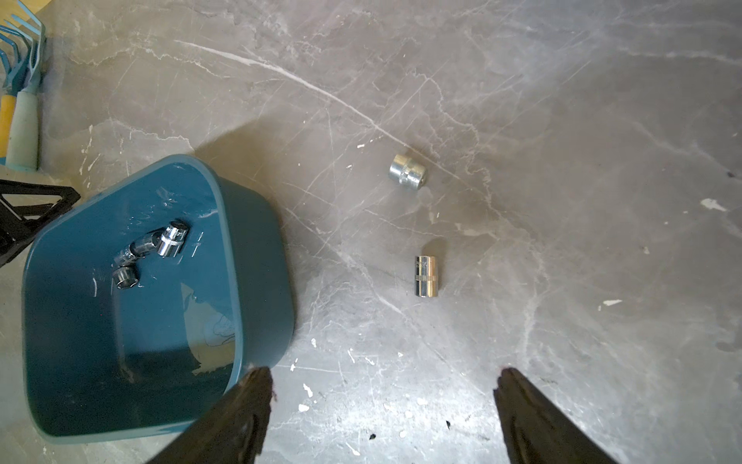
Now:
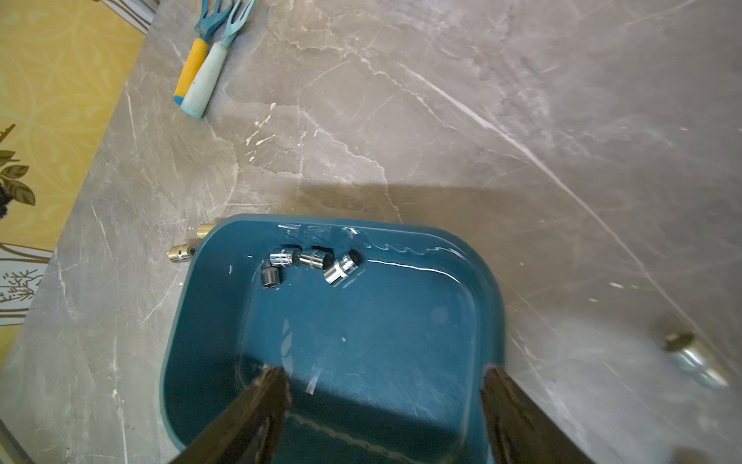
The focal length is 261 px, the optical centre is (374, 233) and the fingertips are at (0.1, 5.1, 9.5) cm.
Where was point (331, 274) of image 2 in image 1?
[162, 247]
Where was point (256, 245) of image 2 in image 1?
[102, 254]
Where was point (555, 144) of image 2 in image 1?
[298, 53]
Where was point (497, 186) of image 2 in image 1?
[269, 110]
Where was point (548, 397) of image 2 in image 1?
[340, 258]
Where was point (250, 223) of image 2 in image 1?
[65, 229]
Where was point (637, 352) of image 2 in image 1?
[383, 190]
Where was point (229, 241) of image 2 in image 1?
[60, 258]
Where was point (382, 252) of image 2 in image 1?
[195, 208]
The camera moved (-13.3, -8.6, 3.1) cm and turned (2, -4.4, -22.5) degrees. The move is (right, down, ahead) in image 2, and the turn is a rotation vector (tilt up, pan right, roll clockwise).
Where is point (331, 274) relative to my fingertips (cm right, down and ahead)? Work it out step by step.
Same point in image 1: (162, 247)
Lens distortion: small
Corrected for the turn = (162, 247) rotated by (-2, 4.4, 22.5) degrees = (202, 181)
Disparity in x = 202 − 331 = -129 px
Pixels from centre = 202 − 374 = -172 px
Depth = (focal length × move right − pixels from centre × move ahead) / disparity = (261 × (-13.3) − (-172) × 3.1) / (-129) = (-3471.3 − (-533.2)) / (-129) = -2938.1 / (-129) = 22.8 cm
Right of the camera ≈ -3.8 cm
Down from the camera ≈ 3.3 cm
Offset = (right, down, depth) − fingertips = (-3.8, 3.3, 22.8) − (0.1, 5.1, 9.5) = (-3.9, -1.8, 13.3) cm
Between the fingers? no
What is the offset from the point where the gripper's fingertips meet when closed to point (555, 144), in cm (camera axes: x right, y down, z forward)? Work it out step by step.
Same point in image 1: (298, 53)
Lens distortion: small
Corrected for the turn = (298, 53) rotated by (-2, 4.4, 22.5) degrees = (390, 56)
Disparity in x = 390 − 555 = -165 px
Pixels from centre = 390 − 374 = 16 px
Depth = (focal length × move right − pixels from centre × move ahead) / disparity = (261 × (-13.3) − 16 × 3.1) / (-165) = (-3471.3 − 49.6) / (-165) = -3520.9 / (-165) = 21.3 cm
Right of the camera ≈ 14.8 cm
Down from the camera ≈ -6.8 cm
Offset = (right, down, depth) − fingertips = (14.8, -6.8, 21.3) − (0.1, 5.1, 9.5) = (14.7, -11.9, 11.8) cm
Between the fingers? no
